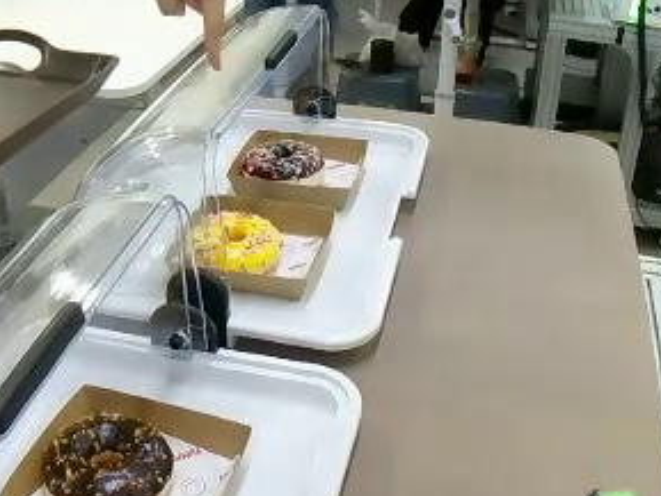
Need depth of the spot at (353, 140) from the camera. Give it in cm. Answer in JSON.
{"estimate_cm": 101.8}
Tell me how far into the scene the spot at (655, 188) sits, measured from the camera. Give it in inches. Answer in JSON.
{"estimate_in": 114.6}
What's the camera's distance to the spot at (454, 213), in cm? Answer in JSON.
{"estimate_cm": 92.2}
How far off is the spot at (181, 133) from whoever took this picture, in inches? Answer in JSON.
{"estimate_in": 25.1}
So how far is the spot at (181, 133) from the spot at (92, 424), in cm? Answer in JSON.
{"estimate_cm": 23.3}
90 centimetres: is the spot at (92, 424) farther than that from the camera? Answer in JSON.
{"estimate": false}
